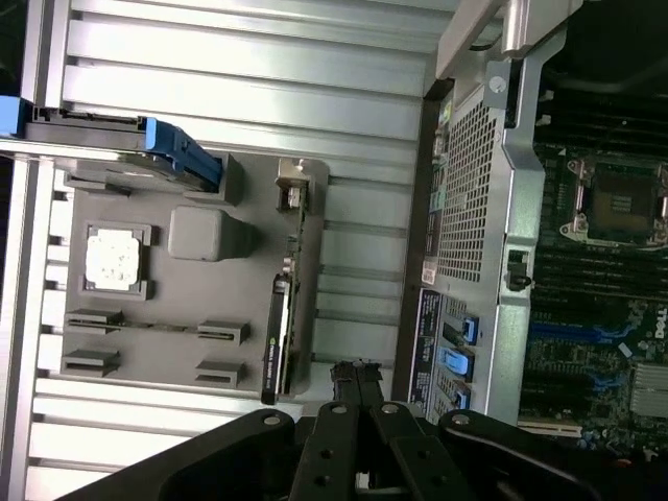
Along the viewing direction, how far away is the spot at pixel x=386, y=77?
About 365 millimeters
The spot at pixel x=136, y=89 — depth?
About 364 millimeters
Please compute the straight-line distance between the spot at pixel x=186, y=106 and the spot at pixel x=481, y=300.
About 299 millimeters
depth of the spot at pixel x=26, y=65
About 360 millimeters
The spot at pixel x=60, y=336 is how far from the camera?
About 366 millimeters
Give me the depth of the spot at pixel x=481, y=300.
About 222 millimeters
